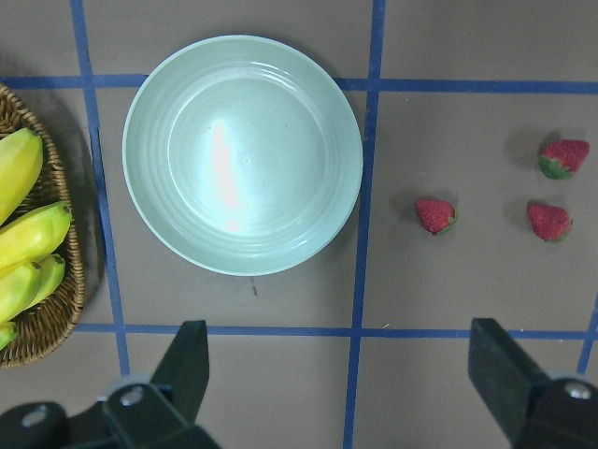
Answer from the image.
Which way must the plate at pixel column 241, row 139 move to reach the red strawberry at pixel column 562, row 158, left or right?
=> right
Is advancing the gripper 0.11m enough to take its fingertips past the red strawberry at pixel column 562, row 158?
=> no
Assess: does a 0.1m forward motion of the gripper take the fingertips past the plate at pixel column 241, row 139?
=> no
